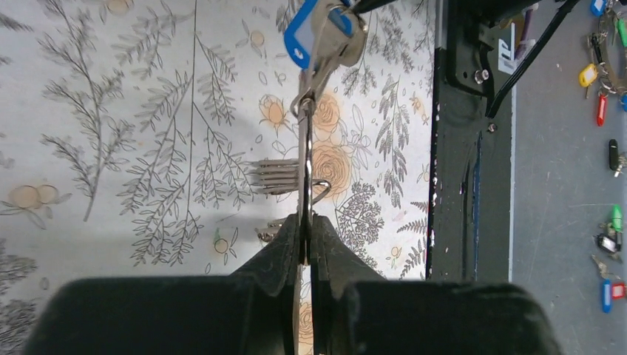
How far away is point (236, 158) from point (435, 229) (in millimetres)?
187

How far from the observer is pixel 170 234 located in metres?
0.175

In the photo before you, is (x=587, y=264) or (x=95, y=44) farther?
(x=587, y=264)

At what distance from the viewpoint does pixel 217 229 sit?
0.187 meters

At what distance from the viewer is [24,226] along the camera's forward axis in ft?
0.471

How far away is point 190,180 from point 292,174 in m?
0.060

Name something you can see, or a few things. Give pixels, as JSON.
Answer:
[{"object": "blue-capped key", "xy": [310, 30]}, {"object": "keyring", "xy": [303, 136]}]

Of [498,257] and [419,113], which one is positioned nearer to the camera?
[419,113]

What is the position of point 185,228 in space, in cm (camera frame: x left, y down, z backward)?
(7.3, 2.7, -17.8)

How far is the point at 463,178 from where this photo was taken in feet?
1.001

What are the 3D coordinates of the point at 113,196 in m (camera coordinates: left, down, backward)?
(0.103, 0.008, -0.162)

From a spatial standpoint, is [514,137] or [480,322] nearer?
[480,322]

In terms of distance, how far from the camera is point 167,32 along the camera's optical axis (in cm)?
17.7

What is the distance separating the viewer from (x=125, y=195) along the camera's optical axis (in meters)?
0.164

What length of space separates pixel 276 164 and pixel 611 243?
0.544 meters

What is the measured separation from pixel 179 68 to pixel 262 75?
5.0 centimetres

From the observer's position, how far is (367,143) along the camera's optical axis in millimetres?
248

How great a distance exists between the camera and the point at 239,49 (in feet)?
0.650
